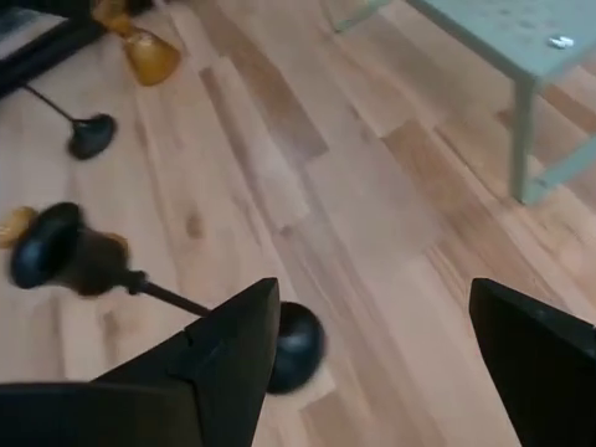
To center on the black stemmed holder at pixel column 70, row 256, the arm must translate left.
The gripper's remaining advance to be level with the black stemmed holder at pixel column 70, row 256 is 3 centimeters.
